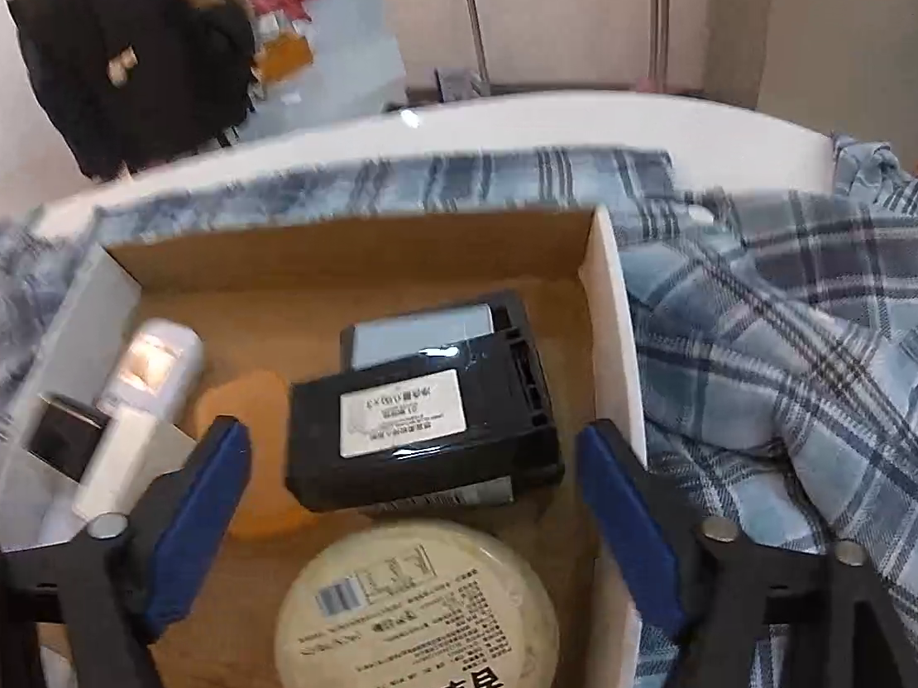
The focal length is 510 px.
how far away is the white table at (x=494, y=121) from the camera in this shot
roughly 28.8 cm
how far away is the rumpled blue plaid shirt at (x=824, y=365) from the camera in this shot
roughly 12.8 cm
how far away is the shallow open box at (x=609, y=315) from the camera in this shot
roughly 15.2 cm
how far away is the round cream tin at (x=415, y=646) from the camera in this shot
roughly 9.7 cm
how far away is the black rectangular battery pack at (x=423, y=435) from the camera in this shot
roughly 12.0 cm
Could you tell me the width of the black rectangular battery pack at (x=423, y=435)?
roughly 4.1 cm
